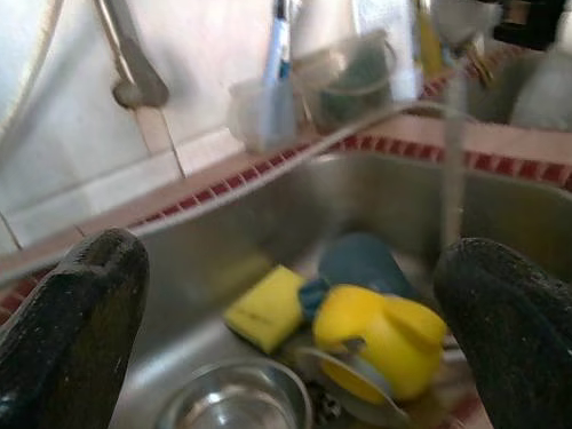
Find the distance between pixel x=379, y=188 and the camera. (Unit: centimeters) Tell me briefly.
The camera is separated from pixel x=379, y=188 by 51.3 cm.
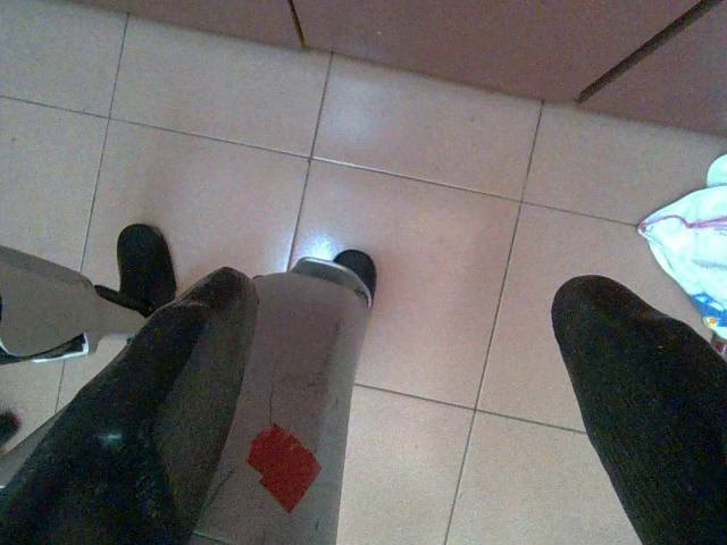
Find the distance between pixel x=135, y=58 and the camera. (Unit: centimeters) Tell me briefly.
The camera is separated from pixel x=135, y=58 by 63.1 cm.
